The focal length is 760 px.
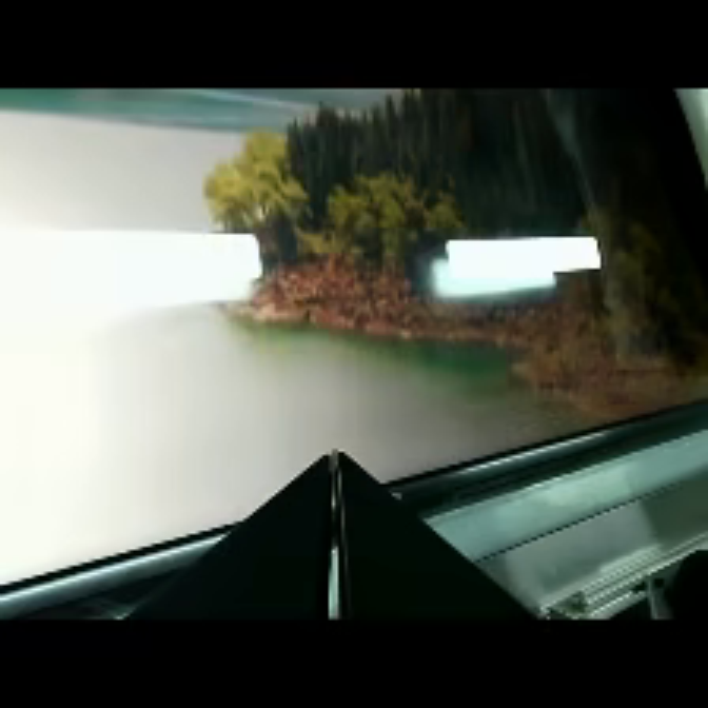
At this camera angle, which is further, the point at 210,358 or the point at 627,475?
the point at 627,475

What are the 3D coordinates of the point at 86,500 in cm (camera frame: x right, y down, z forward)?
(-12.5, 6.9, 38.9)

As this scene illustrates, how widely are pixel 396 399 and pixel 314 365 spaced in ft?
0.238

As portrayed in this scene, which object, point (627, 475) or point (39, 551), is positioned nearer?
point (39, 551)

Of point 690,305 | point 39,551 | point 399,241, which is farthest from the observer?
point 690,305

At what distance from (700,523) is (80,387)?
583 millimetres

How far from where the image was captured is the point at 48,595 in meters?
0.367

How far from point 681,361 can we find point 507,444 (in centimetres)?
25.9

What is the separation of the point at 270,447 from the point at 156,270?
124mm

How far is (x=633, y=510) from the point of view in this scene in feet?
2.143

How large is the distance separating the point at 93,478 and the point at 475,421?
0.293 meters

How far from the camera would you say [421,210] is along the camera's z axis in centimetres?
56.2

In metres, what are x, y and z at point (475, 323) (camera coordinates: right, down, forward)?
(0.111, -0.032, 0.580)

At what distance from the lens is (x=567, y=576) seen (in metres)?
0.591

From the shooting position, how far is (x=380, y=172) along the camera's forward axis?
543 millimetres

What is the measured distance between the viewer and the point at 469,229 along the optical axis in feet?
1.929

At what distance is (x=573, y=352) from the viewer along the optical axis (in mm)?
644

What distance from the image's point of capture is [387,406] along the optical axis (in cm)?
51.9

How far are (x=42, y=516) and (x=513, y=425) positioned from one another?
14.24 inches

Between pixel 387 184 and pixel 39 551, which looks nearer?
pixel 39 551

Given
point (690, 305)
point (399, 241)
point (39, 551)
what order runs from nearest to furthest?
1. point (39, 551)
2. point (399, 241)
3. point (690, 305)

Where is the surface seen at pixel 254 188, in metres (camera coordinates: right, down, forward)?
(-0.047, -0.112, 0.477)

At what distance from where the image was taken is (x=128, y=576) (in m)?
0.393
